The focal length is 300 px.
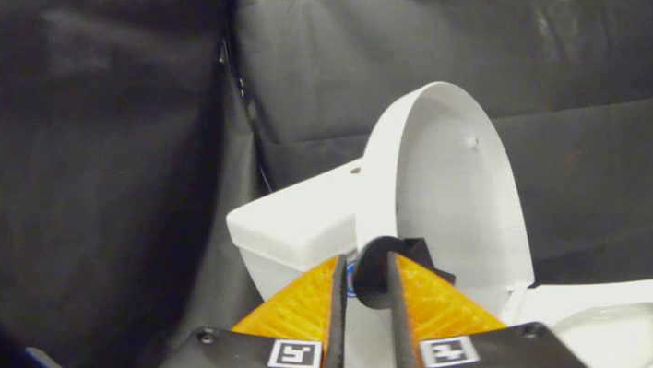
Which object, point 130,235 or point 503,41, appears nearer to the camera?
point 130,235

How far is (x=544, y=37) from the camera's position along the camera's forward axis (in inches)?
15.74

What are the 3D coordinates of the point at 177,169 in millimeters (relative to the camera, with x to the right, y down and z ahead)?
(-257, -20, 476)

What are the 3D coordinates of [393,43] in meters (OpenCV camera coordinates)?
(0.128, -0.321, 0.534)

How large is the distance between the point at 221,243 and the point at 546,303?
1.792ft

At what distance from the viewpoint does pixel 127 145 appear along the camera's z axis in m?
0.39

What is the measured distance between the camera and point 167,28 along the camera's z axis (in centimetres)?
43.3

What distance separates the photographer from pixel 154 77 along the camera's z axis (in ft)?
1.42

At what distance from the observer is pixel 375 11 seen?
0.52m

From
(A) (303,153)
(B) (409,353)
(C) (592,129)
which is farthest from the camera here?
(A) (303,153)

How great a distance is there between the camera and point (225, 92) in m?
0.62

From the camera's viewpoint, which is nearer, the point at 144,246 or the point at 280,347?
the point at 280,347

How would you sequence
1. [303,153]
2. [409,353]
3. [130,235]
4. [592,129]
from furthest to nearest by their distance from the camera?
1. [303,153]
2. [592,129]
3. [130,235]
4. [409,353]

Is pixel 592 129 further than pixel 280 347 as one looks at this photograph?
Yes

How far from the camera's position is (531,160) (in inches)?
19.80

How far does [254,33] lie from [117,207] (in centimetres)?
53.7

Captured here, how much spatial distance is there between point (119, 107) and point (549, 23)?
0.79m

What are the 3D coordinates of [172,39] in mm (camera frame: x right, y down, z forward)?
(-302, -291, 452)

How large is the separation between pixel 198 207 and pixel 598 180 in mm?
794

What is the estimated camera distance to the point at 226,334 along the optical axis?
0.262ft

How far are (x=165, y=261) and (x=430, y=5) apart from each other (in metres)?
0.71

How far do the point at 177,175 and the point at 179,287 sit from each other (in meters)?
0.21

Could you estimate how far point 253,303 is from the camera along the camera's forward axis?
1.514ft
